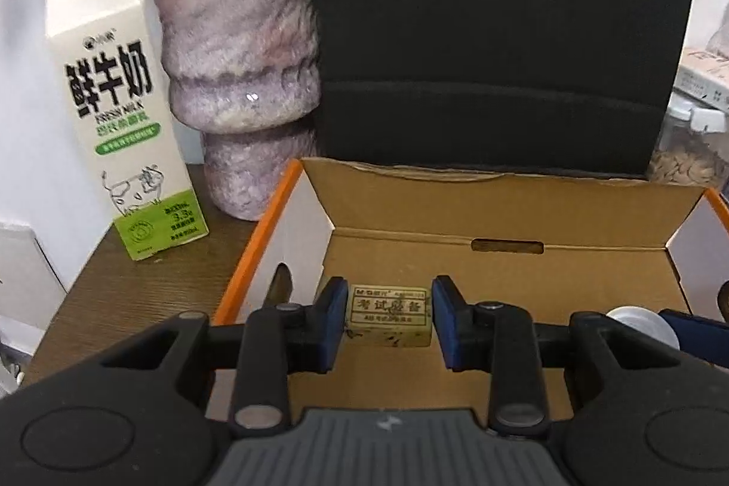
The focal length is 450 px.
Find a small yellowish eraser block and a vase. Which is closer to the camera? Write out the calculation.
Small yellowish eraser block: pixel (390, 308), depth ≈ 13.5 cm
Vase: pixel (237, 42), depth ≈ 26.7 cm
Depths: 13.5 < 26.7
Closer: small yellowish eraser block
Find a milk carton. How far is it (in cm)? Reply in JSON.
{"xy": [118, 114], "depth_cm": 26.2}
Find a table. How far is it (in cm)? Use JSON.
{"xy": [94, 287], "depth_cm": 29.6}
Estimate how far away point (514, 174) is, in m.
0.30
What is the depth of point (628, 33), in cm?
25.6
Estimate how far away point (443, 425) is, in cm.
5.8
